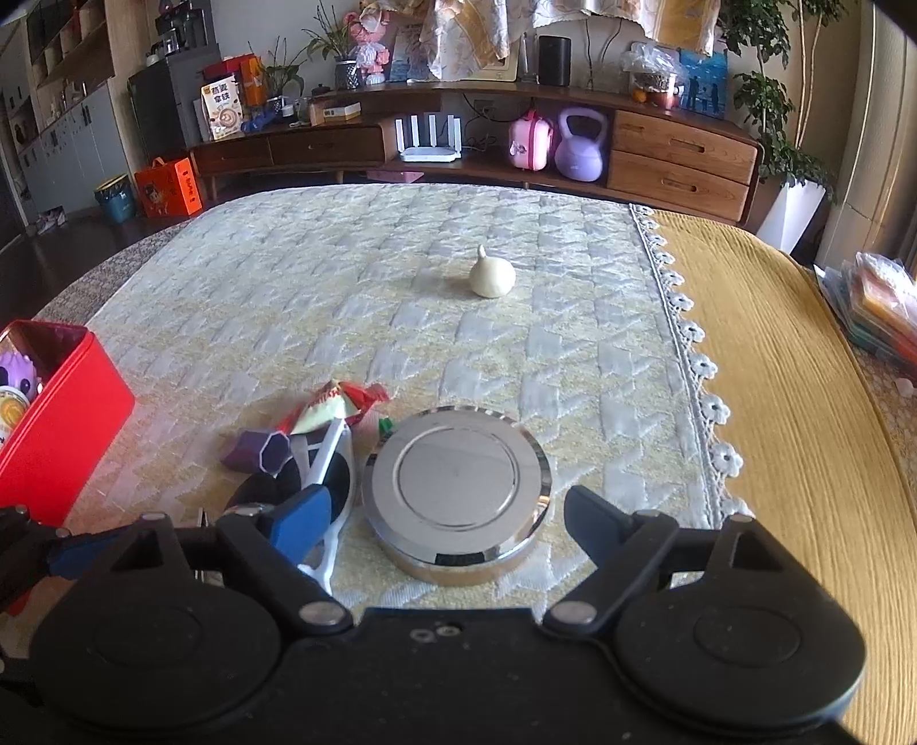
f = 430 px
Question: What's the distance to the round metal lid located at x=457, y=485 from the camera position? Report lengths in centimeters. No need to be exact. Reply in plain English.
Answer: The round metal lid located at x=457, y=485 lies at roughly 16 centimeters from the camera.

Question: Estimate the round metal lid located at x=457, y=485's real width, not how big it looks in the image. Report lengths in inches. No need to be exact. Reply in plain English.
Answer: The round metal lid located at x=457, y=485 has a width of 3 inches.

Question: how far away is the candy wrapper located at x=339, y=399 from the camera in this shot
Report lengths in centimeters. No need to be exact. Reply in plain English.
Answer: The range from the camera to the candy wrapper located at x=339, y=399 is 20 centimeters.

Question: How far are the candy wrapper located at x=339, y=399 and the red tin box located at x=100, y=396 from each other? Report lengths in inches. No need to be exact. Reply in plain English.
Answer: Taking depth into account, the candy wrapper located at x=339, y=399 and the red tin box located at x=100, y=396 are 6 inches apart.

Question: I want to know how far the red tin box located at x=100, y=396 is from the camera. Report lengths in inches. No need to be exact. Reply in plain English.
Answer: From where the picture was taken, the red tin box located at x=100, y=396 is about 8 inches away.

